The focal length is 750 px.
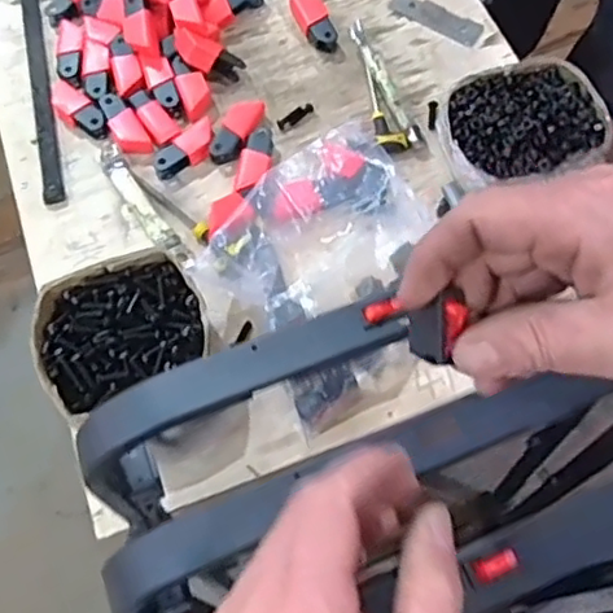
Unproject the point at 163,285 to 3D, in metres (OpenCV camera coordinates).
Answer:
(-0.134, -0.021, 0.702)

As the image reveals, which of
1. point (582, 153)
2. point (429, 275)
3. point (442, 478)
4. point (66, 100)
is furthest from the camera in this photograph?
point (442, 478)

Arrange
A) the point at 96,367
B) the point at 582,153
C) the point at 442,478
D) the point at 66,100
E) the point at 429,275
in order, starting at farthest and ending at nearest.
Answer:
the point at 442,478
the point at 66,100
the point at 582,153
the point at 96,367
the point at 429,275

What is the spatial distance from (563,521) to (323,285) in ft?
1.514

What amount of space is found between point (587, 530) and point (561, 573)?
66 millimetres

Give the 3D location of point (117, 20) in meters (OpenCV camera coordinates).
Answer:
(-0.226, -0.342, 0.855)

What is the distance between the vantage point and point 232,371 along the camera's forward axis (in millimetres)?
460

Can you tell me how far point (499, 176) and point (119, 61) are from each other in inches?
17.78

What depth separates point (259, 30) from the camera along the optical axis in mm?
888

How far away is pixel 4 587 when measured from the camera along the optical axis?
140.7 cm

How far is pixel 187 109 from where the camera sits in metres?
0.839

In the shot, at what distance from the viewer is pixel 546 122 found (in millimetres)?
764

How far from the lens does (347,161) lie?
78.4cm

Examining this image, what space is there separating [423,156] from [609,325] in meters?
0.581

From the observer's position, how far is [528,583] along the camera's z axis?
1.035 metres

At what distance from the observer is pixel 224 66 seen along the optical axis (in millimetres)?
851

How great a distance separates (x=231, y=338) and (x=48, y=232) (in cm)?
23.5

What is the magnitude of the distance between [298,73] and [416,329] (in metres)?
0.618

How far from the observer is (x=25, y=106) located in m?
0.838

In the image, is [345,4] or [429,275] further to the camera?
[345,4]

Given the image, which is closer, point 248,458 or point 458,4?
point 248,458

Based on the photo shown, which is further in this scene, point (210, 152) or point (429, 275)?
point (210, 152)

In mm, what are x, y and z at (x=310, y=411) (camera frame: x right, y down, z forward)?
(3, 96, 729)
